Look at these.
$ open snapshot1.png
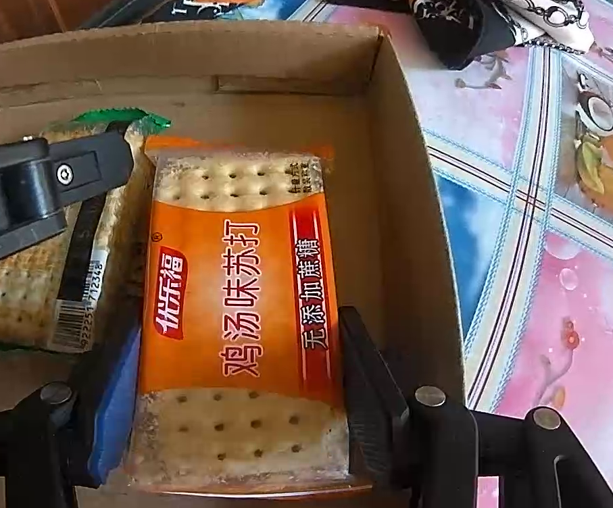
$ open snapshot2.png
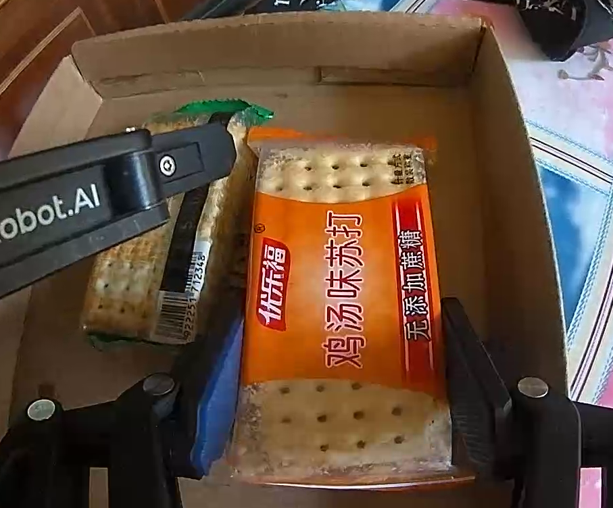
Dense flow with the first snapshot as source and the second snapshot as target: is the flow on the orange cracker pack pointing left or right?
right
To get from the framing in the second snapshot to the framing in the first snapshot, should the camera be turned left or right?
right
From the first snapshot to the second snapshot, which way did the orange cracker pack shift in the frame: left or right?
right
